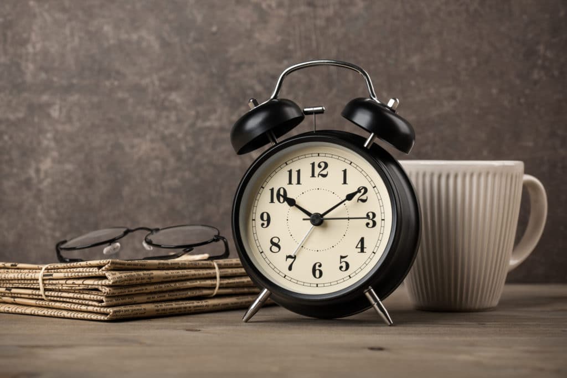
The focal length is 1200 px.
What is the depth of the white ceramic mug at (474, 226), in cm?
66.6
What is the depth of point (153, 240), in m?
0.70
